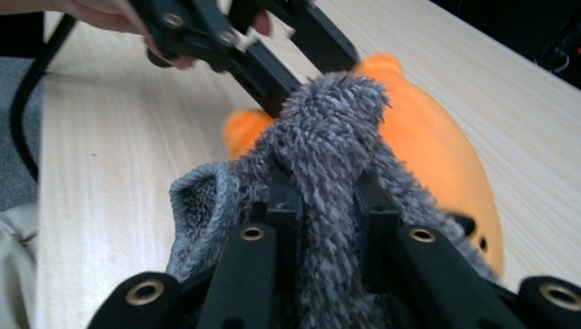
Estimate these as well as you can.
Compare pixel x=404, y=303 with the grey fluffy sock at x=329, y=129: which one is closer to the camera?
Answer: pixel x=404, y=303
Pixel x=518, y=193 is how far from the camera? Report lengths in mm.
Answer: approximately 253 mm
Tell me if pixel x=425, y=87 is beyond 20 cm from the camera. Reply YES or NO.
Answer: YES
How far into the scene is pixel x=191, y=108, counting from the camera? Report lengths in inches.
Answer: approximately 10.4 in
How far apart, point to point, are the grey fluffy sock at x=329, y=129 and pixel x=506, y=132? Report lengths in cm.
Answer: approximately 31.2 cm
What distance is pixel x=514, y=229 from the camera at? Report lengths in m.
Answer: approximately 0.226 m
